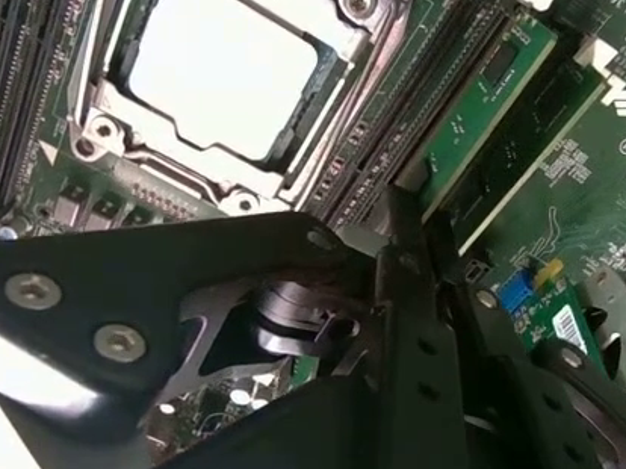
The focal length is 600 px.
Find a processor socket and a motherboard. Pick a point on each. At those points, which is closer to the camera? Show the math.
Processor socket: at (239, 49), depth ≈ 15.9 cm
Motherboard: at (602, 79), depth ≈ 13.3 cm
Compare the depths: 13.3 < 15.9
Closer: motherboard
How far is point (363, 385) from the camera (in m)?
0.091
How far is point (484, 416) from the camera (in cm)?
10.1
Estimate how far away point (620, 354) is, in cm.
14.8
